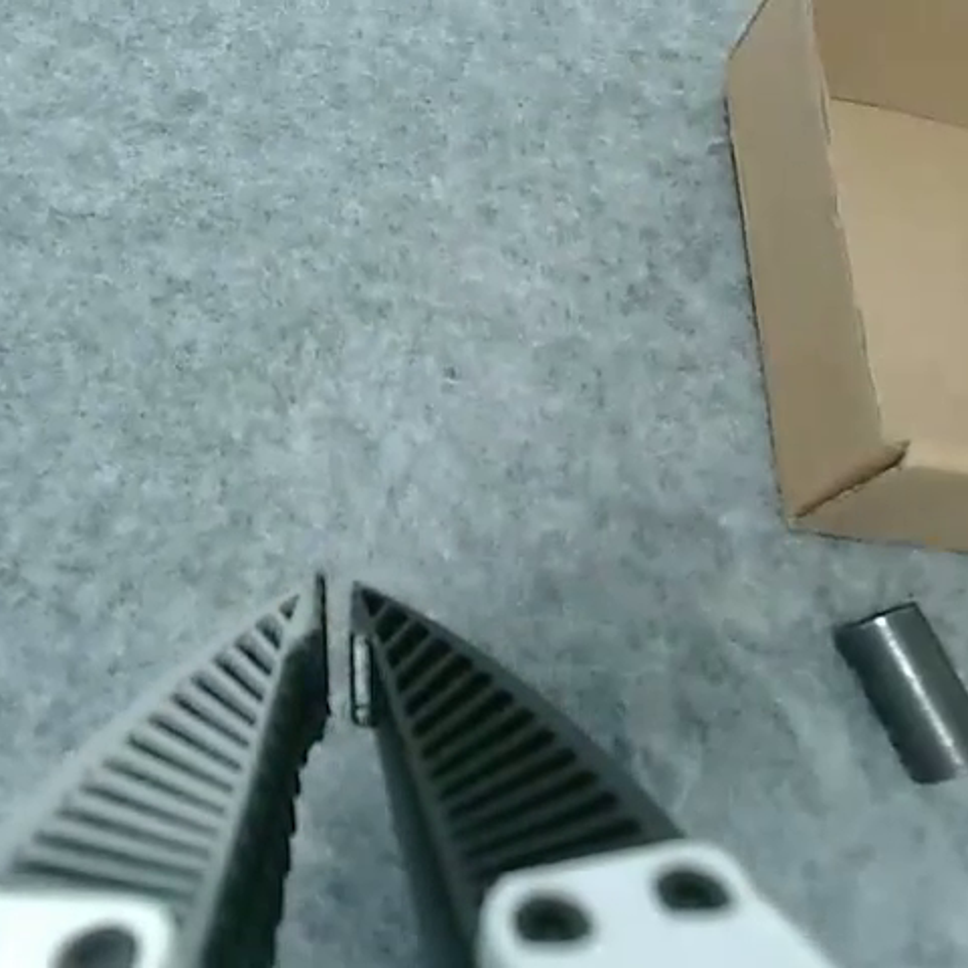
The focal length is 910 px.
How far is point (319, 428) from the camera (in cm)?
18.4
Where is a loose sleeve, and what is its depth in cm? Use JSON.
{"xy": [916, 692], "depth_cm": 18.1}
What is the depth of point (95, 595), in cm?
16.7
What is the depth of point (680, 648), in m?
0.19
